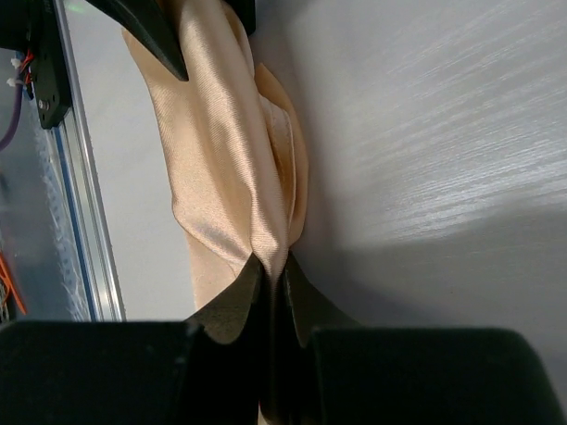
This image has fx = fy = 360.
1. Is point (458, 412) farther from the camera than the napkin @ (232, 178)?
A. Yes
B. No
B. No
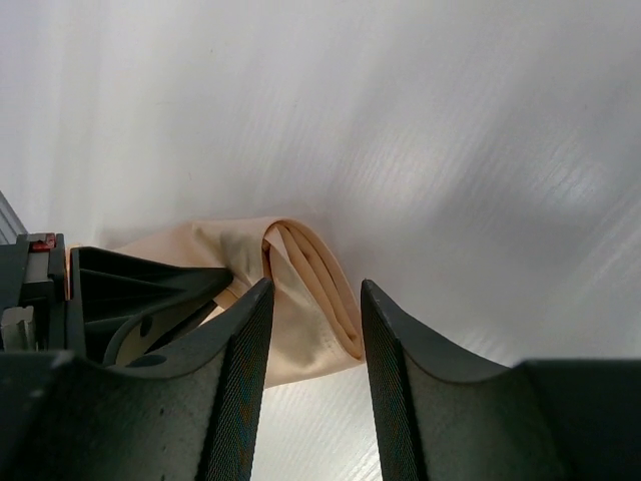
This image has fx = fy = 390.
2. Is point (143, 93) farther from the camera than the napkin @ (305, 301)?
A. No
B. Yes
B. Yes
